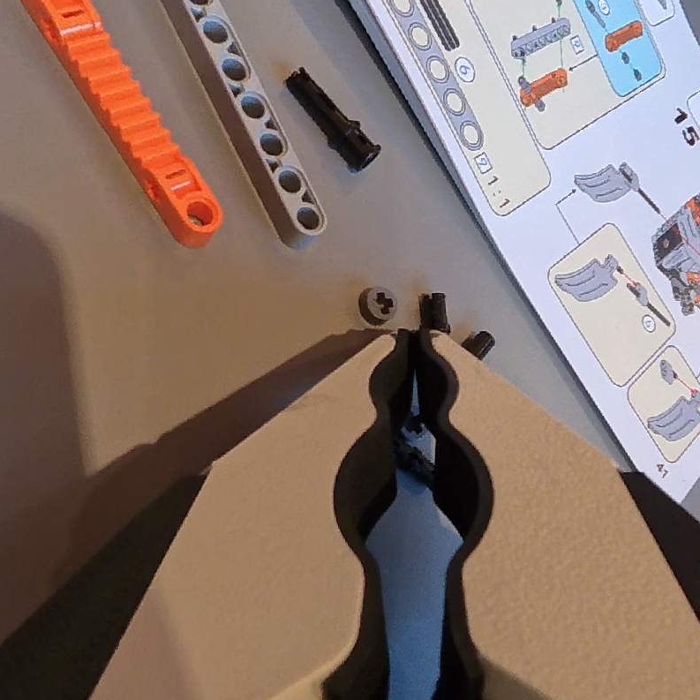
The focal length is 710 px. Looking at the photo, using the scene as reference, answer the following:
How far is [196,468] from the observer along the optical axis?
13.0 centimetres

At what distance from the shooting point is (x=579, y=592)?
2.92 inches

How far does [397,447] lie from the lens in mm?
143

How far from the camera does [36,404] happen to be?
0.12m

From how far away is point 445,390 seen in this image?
11.6 centimetres
